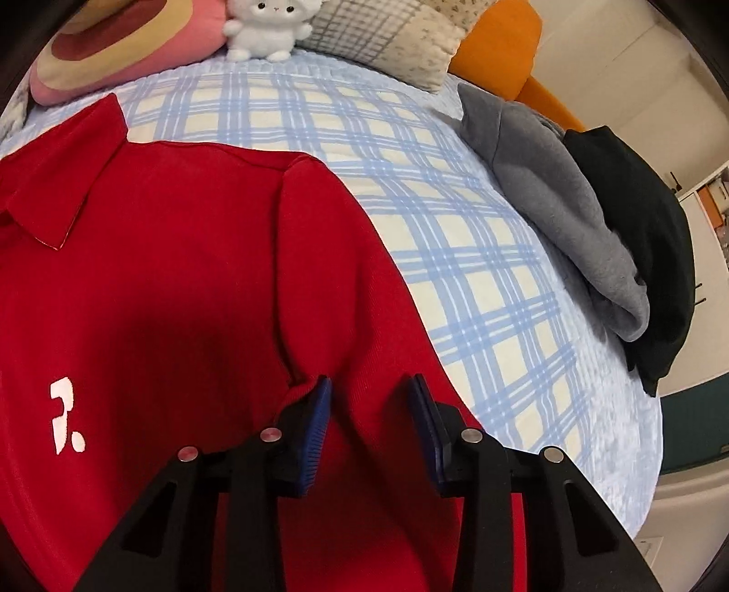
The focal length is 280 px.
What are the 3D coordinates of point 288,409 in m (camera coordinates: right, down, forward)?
(-0.027, 0.033, 0.088)

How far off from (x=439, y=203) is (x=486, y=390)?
0.476 ft

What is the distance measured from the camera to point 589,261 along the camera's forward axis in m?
0.220

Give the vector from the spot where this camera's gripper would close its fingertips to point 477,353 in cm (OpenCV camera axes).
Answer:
(6.5, -1.0, 3.1)

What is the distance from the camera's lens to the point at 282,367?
0.359ft

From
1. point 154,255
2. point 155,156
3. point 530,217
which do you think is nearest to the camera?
point 154,255

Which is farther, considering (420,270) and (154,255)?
(420,270)

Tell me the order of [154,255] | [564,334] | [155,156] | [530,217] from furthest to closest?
[530,217]
[564,334]
[155,156]
[154,255]

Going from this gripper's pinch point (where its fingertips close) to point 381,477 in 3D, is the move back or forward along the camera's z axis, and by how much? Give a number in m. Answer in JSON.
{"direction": "back", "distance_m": 0.030}

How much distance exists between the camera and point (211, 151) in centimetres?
14.3

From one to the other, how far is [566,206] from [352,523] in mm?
332

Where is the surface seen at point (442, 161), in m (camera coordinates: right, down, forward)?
(0.078, -0.161, 0.263)

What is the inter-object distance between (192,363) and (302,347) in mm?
47

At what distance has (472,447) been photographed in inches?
2.78

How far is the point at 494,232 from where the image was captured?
0.218 metres

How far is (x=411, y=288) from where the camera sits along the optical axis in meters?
0.159

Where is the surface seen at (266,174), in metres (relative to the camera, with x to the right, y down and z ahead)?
(-0.062, -0.083, 0.148)

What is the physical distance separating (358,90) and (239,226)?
282 mm

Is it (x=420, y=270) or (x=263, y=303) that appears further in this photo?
(x=420, y=270)

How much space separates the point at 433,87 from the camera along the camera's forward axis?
0.376m

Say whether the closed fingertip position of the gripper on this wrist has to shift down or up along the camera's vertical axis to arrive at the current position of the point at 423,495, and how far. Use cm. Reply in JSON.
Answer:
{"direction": "down", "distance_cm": 4.1}

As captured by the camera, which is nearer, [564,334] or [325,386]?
[325,386]

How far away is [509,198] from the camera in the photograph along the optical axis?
276mm

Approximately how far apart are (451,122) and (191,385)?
434mm

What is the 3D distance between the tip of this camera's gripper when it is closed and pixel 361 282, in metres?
0.049

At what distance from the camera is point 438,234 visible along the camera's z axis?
18.7 cm

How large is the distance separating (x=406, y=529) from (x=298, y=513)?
46 mm
